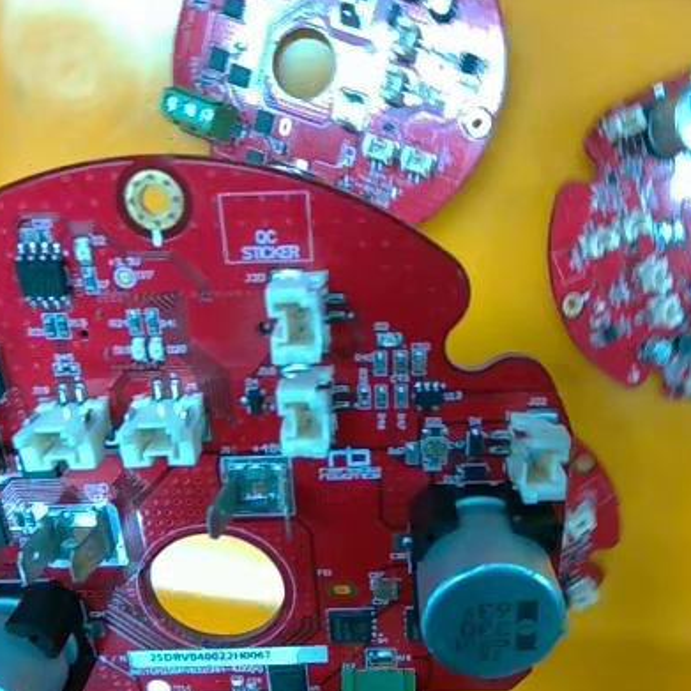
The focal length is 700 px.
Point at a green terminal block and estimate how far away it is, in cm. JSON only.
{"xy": [191, 113], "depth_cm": 18.3}
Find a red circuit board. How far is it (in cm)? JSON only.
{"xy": [448, 101], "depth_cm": 18.5}
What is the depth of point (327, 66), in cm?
18.9
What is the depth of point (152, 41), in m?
0.19
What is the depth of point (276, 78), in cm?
19.1
